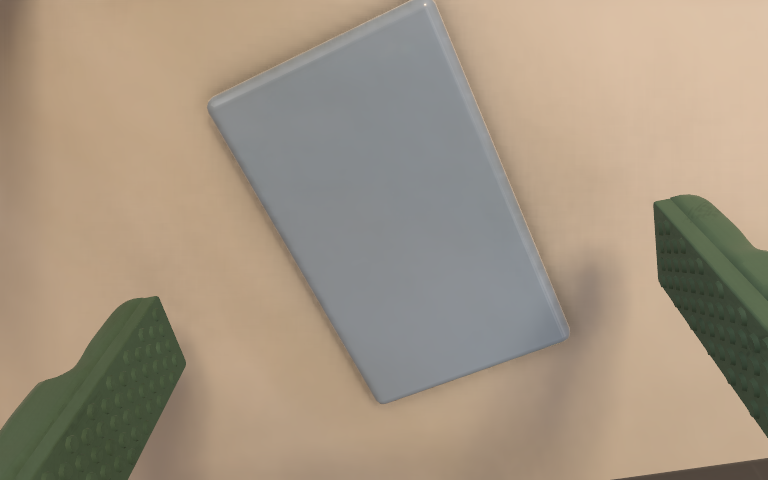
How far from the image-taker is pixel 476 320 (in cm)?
18.3

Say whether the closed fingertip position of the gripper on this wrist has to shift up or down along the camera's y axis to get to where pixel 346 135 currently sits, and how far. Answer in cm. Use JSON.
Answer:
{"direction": "up", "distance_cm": 3.6}

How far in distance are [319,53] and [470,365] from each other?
9.4cm

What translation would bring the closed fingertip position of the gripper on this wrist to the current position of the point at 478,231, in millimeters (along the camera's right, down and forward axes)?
(20, -13, 19)

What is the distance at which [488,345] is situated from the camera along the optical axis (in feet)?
0.610

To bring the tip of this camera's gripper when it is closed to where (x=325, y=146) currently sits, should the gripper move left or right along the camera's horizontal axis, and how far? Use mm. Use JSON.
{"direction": "left", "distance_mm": 19}

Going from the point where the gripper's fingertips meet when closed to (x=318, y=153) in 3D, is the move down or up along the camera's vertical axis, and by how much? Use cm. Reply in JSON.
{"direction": "up", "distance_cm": 3.2}

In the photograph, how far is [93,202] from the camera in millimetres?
178

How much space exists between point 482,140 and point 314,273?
0.184 feet

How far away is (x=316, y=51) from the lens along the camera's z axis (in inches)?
6.08

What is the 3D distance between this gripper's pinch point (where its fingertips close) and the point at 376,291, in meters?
0.029

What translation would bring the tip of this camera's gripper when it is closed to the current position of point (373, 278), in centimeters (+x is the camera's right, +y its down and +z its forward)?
(-0.7, -0.1, 2.6)

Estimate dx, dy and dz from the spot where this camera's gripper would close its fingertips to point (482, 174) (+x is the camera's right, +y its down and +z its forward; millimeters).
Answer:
(20, -27, 13)

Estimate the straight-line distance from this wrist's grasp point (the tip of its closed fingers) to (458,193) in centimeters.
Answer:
3.0

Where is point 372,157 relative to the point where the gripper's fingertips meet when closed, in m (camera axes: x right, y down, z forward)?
(-0.007, -0.031, 0.012)

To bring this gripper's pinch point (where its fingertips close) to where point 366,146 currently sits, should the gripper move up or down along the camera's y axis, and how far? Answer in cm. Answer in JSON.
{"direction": "up", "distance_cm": 3.4}

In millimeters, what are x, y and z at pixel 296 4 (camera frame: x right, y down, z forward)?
(-20, -54, 155)

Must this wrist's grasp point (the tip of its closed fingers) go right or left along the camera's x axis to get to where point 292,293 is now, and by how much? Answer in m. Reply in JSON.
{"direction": "left", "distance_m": 0.030}

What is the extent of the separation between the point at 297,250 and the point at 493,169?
5.4 cm

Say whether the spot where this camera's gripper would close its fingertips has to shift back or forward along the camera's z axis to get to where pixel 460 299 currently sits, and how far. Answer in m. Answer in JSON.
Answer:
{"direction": "forward", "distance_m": 0.028}
